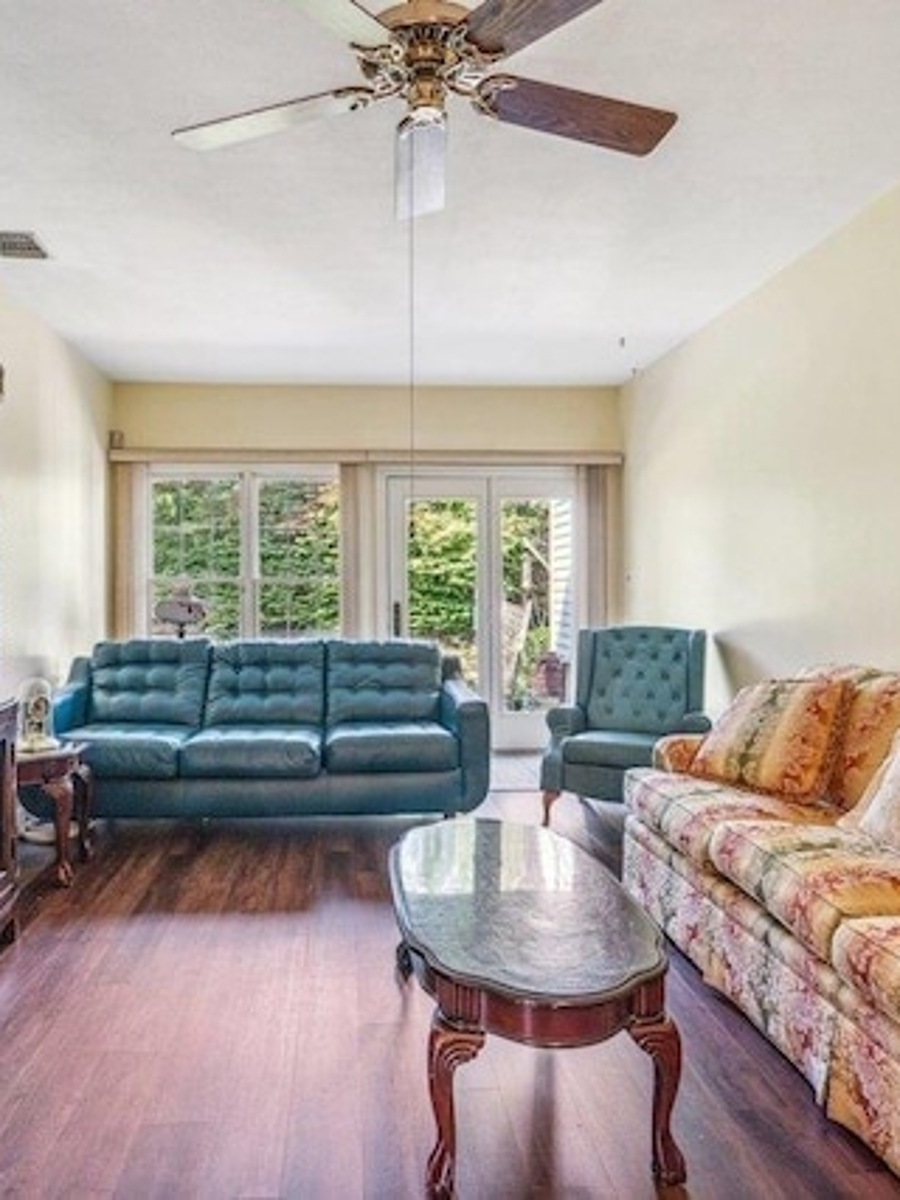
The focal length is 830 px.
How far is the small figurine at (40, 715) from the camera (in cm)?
358.8
